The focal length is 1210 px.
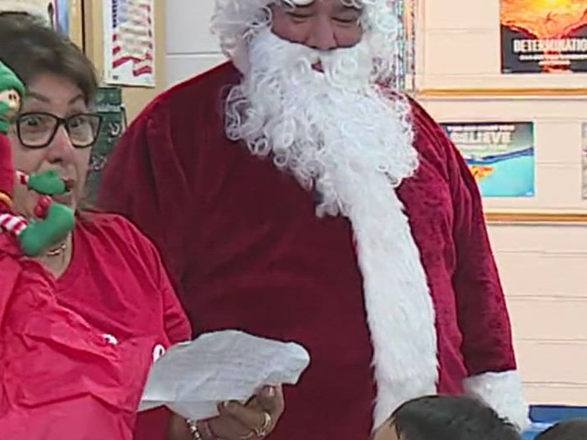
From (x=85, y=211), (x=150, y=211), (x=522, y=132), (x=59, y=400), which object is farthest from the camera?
(x=522, y=132)

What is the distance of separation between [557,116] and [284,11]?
3.14 meters

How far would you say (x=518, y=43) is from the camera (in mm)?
4991

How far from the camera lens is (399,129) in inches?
81.0

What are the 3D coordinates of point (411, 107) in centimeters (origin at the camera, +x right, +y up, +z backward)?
(21, 20, -213)

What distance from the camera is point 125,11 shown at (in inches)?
125

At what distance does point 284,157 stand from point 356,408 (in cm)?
42

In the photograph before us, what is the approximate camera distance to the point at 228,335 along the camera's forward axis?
1222mm

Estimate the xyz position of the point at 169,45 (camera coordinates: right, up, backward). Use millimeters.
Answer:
(-349, 492, -3445)

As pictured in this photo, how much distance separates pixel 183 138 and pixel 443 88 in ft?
10.6

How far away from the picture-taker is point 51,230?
1202 mm

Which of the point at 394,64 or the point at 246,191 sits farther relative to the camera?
the point at 394,64

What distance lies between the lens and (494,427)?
1419 millimetres

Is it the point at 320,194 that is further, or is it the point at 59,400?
the point at 320,194

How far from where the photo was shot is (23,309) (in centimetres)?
119

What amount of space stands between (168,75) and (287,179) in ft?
5.18

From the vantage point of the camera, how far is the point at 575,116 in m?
4.95

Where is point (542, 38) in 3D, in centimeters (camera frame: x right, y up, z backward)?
(102, 74, -496)

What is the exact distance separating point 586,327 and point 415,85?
1.23 meters

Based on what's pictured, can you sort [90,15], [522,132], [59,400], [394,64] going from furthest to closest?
[522,132], [90,15], [394,64], [59,400]

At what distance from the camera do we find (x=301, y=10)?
6.55ft

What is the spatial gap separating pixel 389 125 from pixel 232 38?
31 centimetres

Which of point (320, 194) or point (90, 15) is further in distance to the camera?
point (90, 15)
